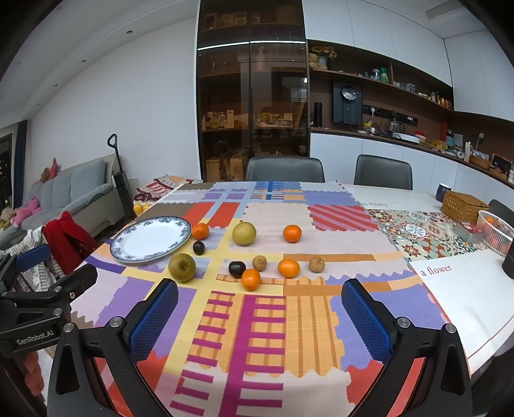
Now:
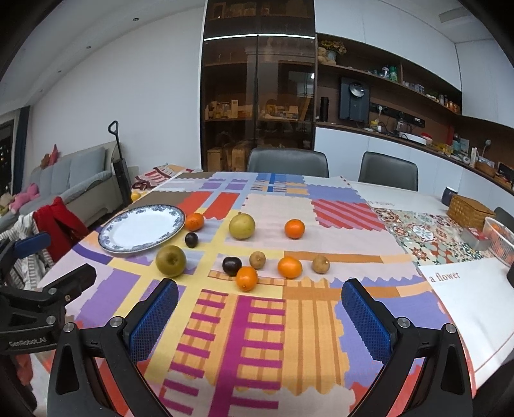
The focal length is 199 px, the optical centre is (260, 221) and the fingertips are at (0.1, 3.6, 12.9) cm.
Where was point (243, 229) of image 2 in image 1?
[245, 236]
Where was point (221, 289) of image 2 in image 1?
[228, 290]
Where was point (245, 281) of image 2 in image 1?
[250, 282]
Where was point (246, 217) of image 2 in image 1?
[248, 225]
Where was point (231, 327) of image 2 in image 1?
[239, 322]
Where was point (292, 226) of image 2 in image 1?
[290, 231]
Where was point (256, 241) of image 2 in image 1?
[257, 246]
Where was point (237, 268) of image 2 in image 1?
[241, 271]
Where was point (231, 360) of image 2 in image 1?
[240, 350]
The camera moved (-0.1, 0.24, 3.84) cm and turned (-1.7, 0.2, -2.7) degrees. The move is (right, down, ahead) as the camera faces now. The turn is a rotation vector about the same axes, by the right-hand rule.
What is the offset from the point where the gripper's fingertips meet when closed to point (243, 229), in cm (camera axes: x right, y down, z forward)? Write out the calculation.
In image 1: (245, 236)
Lens distortion: small
Without the rotation = (245, 236) rotated by (1.7, -0.2, 2.7) degrees = (244, 229)
Parallax in x = 244 − 243 = 1 px, too small to triangulate
Depth by eye ≈ 35.8 cm
Right of the camera ≈ -3.1 cm
Down from the camera ≈ 1.6 cm
From the fingertips = (right, down, depth) − fingertips = (-3.1, 1.6, 35.8) − (0.1, 3.6, 12.9) = (-3.2, -2.0, 22.9) cm
Between the fingers? no
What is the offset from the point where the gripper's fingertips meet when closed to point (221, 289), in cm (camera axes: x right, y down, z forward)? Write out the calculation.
In image 1: (228, 290)
Lens distortion: small
Without the rotation = (228, 290) rotated by (1.7, -0.2, 2.7) degrees = (225, 282)
Parallax in y = 282 − 289 = -7 px, too small to triangulate
Depth by eye ≈ 26.5 cm
Right of the camera ≈ -5.5 cm
Down from the camera ≈ 9.7 cm
From the fingertips = (right, down, depth) − fingertips = (-5.5, 9.7, 26.5) − (0.1, 3.6, 12.9) = (-5.6, 6.1, 13.6) cm
Between the fingers? no
